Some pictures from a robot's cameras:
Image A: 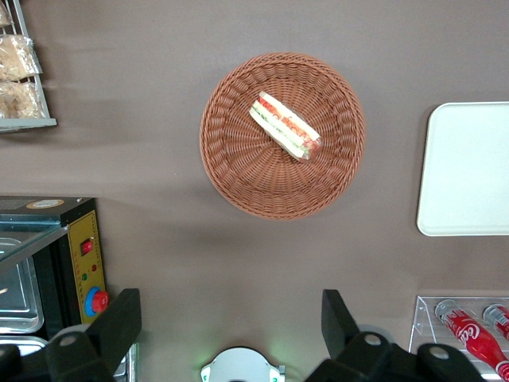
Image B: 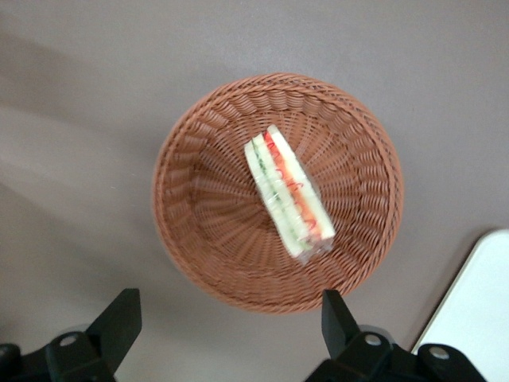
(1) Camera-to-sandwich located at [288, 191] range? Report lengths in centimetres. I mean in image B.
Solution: 31.5 centimetres.
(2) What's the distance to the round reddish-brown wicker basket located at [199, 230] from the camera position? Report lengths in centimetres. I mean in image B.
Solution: 41.5 centimetres.
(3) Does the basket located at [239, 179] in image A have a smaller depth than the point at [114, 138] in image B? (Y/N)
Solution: N.
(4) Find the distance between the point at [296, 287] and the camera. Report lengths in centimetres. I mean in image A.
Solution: 67.9 centimetres.
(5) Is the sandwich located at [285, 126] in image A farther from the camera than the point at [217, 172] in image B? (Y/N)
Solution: Y.
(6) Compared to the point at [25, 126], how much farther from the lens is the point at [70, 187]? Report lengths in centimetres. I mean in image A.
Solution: 9.1 centimetres.
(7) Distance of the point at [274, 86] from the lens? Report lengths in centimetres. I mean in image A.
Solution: 56.1 centimetres.
